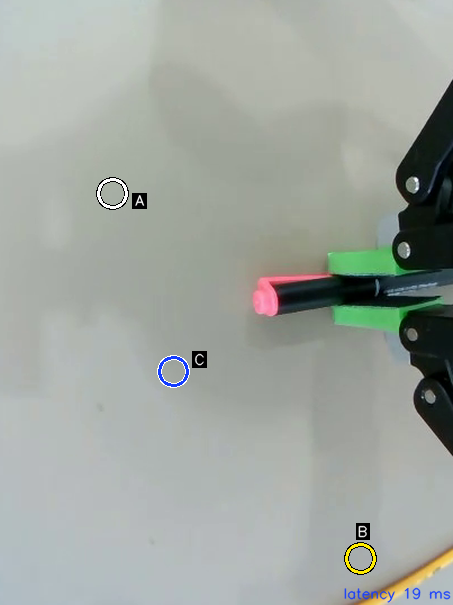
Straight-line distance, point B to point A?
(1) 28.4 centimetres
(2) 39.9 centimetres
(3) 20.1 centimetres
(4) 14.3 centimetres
3

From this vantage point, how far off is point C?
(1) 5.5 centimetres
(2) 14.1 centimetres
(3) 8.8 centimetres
2

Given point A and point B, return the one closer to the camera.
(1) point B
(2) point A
2

